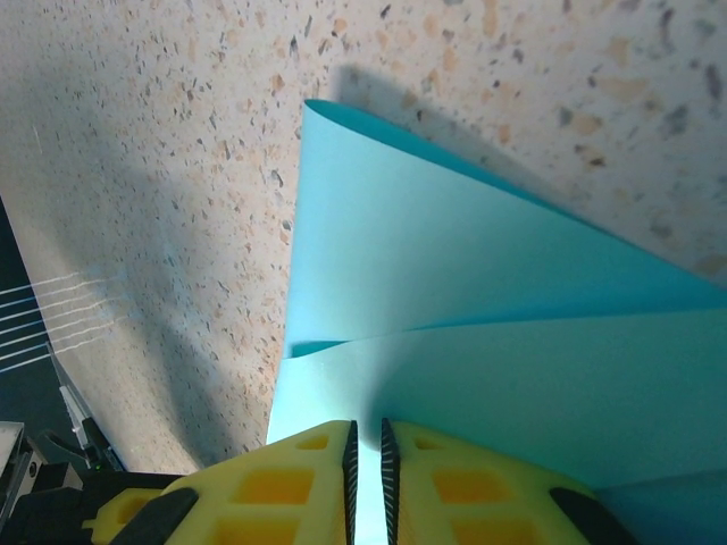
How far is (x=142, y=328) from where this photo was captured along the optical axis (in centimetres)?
22.3

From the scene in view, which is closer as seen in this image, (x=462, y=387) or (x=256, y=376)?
(x=462, y=387)

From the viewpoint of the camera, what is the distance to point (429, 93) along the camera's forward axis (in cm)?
6.4

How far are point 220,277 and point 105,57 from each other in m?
0.09

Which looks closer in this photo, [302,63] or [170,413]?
[302,63]

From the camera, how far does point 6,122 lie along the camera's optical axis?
34.3 cm

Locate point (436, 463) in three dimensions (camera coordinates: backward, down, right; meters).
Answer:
(-0.070, 0.029, 0.011)

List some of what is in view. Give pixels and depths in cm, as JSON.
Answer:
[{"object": "paper", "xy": [477, 375], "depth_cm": 7.1}]

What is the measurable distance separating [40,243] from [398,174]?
1.482ft

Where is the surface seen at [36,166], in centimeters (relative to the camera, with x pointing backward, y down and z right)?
(-30.6, -7.7, -22.8)

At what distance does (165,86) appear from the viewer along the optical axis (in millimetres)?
126

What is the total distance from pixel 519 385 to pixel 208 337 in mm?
121

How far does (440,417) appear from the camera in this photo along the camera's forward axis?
80mm

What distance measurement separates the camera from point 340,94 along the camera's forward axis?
7.7 centimetres

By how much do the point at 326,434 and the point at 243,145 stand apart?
2.66 inches

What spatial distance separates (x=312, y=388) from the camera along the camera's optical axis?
105mm

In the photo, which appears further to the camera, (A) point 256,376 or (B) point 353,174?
(A) point 256,376

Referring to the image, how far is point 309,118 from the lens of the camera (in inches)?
3.18
